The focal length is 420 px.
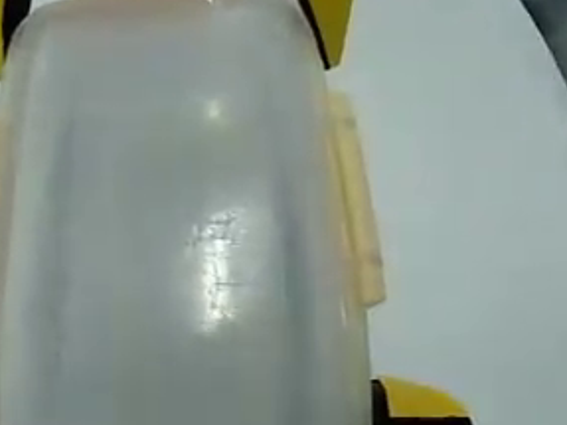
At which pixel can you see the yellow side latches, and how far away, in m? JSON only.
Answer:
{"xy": [350, 202], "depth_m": 0.124}

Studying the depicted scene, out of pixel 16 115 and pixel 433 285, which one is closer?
pixel 16 115

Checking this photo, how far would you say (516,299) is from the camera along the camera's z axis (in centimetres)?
19.2

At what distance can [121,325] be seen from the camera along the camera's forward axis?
0.104m

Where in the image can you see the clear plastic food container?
[166,271]

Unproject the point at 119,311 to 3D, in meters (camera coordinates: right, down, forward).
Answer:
(-0.043, 0.028, 0.105)

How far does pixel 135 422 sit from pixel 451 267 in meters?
0.155

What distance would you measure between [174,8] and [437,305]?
0.171 meters

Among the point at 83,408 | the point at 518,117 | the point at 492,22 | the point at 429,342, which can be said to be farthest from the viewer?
the point at 492,22

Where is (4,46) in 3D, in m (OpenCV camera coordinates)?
(-0.099, -0.062, 0.120)

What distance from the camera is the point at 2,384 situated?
0.089 meters

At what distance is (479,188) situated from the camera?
0.208 m

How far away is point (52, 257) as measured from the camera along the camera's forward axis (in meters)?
0.105

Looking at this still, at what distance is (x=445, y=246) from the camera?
0.194 m

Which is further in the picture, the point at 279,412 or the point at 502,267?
the point at 502,267

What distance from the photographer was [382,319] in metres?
0.178

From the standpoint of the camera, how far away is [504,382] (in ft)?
0.581

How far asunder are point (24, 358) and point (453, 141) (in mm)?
218

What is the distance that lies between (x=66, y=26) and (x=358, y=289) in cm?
13.5
